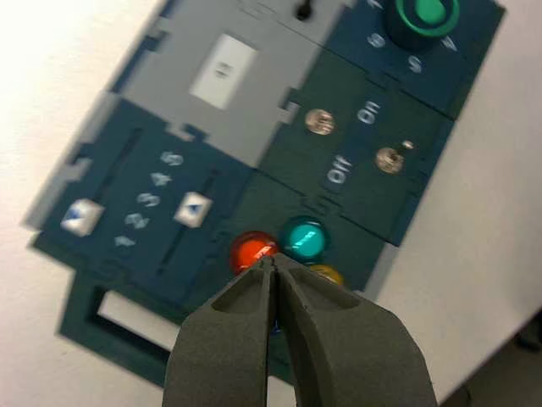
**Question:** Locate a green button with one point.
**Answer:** (x=303, y=237)

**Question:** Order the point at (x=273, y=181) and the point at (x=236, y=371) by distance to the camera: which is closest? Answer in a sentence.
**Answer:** Comparing how far the point at (x=273, y=181) and the point at (x=236, y=371) are from the camera, the nearer is the point at (x=236, y=371).

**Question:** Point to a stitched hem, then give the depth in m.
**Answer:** I can't see the stitched hem here.

